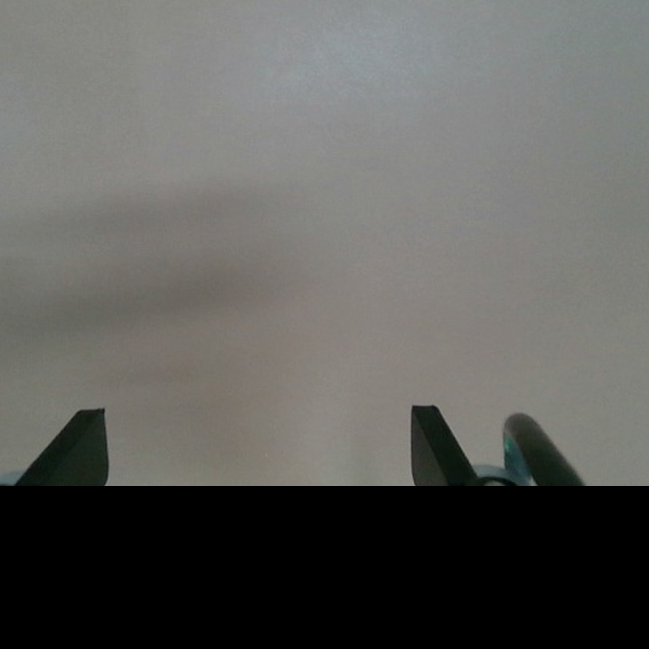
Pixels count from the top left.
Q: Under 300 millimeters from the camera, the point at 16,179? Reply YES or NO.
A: NO
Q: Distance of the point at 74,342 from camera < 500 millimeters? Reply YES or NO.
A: NO
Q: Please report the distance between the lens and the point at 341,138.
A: 573 millimeters
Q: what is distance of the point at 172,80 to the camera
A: 539 millimeters
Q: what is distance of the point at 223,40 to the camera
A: 536 millimeters
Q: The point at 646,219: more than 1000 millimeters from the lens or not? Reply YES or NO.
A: NO
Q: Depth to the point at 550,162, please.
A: 604 millimeters
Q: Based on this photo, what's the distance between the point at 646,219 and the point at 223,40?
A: 533 millimeters
